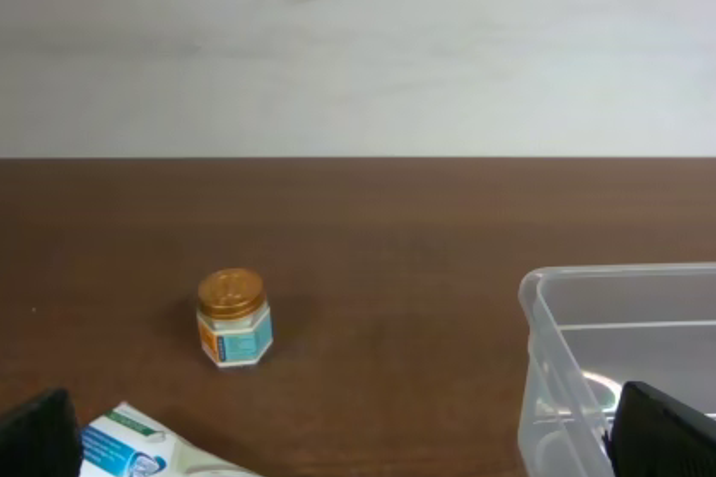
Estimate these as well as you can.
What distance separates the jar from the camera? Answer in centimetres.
32.5 centimetres
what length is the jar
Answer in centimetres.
5.8 centimetres
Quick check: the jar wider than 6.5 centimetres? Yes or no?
no
